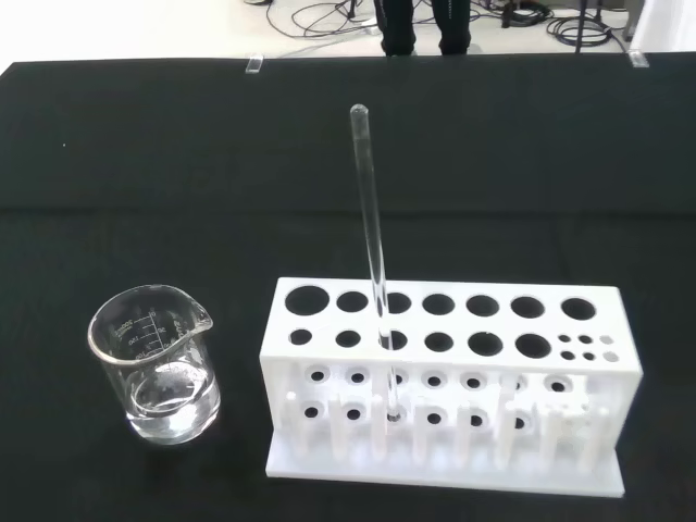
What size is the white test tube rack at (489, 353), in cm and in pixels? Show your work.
True span ≈ 22.5 cm
Opposite edges: (263, 373), (634, 393)
Span in the image = √((634 - 263)² + (393 - 373)²) = 372 px
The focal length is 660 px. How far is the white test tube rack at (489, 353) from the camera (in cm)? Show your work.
Distance from the camera = focal length × true span / span in the image = 660 × 22.5 / 372 = 39.9 cm
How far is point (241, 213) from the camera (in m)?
0.661
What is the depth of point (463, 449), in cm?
42.8
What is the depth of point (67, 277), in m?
0.603
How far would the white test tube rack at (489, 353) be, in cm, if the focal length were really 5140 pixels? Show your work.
Distance from the camera = focal length × true span / span in the image = 5140 × 22.5 / 372 = 310.9 cm
